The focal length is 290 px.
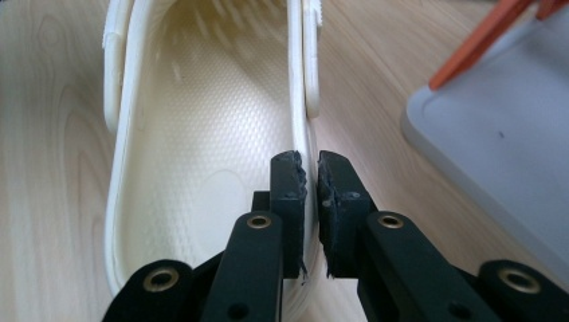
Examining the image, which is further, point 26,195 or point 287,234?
point 26,195

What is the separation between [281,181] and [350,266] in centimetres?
2.9

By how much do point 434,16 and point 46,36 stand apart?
1.063 ft

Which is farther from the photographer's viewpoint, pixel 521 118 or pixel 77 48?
pixel 77 48

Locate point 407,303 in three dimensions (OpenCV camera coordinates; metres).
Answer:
(0.021, 0.025, 0.050)

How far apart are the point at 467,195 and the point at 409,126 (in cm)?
4.9

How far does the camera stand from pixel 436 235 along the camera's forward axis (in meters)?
0.151

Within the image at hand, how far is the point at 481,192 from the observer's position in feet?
0.505

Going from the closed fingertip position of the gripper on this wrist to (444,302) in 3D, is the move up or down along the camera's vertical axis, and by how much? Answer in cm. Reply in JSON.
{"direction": "down", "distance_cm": 1.6}

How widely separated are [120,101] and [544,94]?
234mm

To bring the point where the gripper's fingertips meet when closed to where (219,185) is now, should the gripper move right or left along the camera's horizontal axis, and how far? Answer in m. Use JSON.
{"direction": "left", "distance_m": 0.036}

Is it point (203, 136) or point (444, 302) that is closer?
point (444, 302)

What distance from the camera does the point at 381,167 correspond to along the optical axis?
0.563 feet

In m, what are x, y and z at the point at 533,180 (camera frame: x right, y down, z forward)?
(0.134, 0.011, 0.155)

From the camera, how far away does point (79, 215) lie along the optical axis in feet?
0.555

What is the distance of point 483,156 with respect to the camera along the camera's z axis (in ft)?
0.534

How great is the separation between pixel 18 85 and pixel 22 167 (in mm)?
80

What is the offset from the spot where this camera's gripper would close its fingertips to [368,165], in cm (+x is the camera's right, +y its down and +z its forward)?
(4.1, -0.4, 6.0)

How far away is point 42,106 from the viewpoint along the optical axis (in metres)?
0.211

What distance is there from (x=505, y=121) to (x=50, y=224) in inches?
10.79

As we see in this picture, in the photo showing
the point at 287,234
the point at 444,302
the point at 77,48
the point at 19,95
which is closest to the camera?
the point at 444,302

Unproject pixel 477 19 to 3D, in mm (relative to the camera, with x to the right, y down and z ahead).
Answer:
(152, -111, 227)

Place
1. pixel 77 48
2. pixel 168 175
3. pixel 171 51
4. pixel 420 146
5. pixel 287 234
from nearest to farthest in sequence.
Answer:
pixel 287 234, pixel 168 175, pixel 171 51, pixel 420 146, pixel 77 48

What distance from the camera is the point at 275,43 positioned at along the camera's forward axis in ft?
0.507

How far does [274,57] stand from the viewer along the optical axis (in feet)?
0.505

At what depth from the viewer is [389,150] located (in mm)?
176

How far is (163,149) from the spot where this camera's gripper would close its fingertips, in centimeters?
6.2
